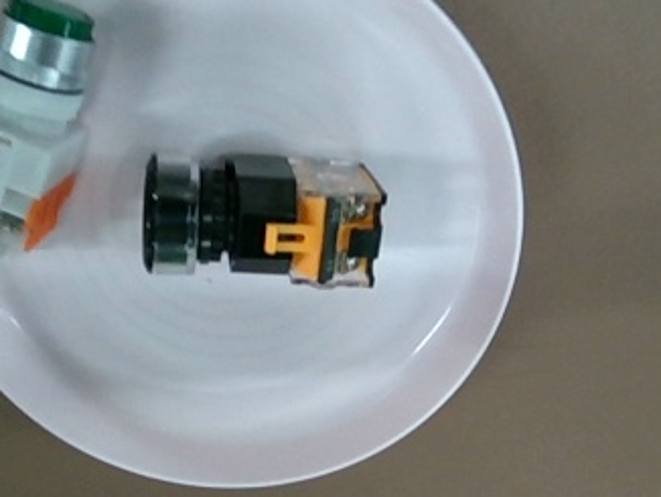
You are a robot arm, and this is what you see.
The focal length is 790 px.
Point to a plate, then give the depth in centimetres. <266, 392>, 28 cm
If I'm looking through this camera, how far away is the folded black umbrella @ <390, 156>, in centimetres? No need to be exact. I can't find the folded black umbrella in this picture.
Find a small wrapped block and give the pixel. I don't see a small wrapped block.
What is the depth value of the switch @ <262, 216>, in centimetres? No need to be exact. 21 cm
